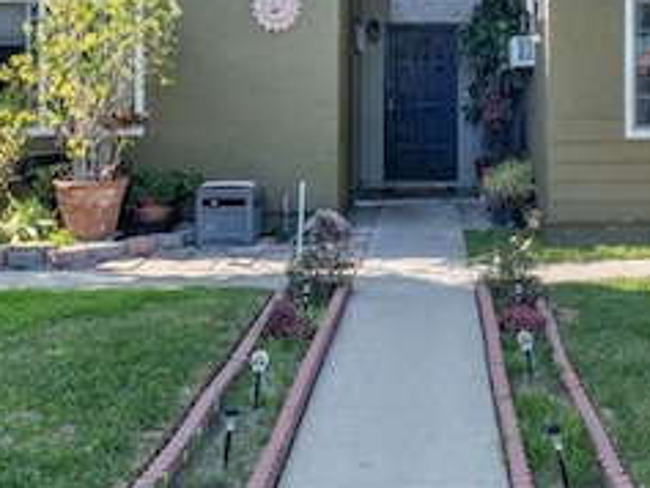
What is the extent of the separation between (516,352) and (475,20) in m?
6.48

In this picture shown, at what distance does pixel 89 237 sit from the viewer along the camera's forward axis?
27.9ft

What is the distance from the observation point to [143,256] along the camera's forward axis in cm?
840

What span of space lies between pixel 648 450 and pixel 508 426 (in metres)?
0.63

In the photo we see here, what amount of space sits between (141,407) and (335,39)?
5.33m

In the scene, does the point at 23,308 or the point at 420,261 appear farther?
the point at 420,261

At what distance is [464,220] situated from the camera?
9.62 meters

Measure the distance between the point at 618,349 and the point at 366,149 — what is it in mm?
7455

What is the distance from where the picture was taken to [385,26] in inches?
463

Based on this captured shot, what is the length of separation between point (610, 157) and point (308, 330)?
3860 mm

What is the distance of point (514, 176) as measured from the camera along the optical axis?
345 inches

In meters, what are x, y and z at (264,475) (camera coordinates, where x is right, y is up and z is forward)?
(-0.21, -0.87, 3.65)

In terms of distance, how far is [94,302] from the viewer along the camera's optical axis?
6.38 meters

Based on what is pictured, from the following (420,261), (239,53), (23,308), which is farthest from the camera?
(239,53)

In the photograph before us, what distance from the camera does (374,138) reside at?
12.0m

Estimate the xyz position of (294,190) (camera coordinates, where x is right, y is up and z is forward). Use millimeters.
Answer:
(-279, 569, 9248)

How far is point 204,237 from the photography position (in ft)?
28.8

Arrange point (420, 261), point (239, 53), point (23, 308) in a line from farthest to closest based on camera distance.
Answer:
1. point (239, 53)
2. point (420, 261)
3. point (23, 308)

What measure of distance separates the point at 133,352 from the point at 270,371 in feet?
2.61

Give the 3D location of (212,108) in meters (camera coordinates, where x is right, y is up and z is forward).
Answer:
(-1.11, 1.40, 9.21)

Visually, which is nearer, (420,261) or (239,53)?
(420,261)

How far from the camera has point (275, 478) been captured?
3.74 metres
